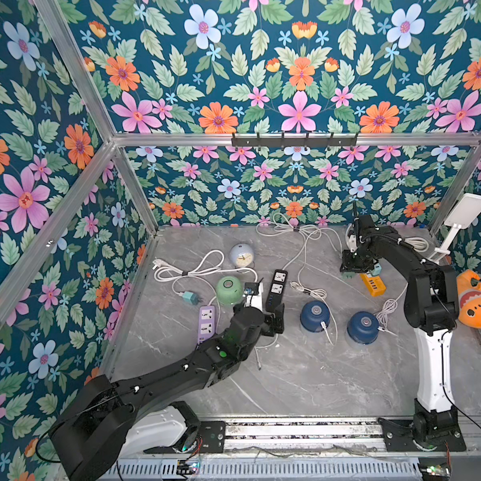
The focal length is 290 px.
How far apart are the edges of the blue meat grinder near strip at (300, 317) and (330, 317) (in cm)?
8.7
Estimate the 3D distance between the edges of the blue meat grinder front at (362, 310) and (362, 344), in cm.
9.5
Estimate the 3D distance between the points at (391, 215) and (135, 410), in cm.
111.3
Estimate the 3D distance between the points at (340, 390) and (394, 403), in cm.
14.8
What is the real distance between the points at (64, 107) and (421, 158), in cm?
109.1
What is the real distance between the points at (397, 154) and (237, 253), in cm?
65.3
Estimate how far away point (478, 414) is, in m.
0.794
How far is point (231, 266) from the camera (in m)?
1.088
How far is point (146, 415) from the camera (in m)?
0.475
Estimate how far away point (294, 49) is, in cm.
76.7
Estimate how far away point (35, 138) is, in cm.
68.3
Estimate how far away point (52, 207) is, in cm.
73.6
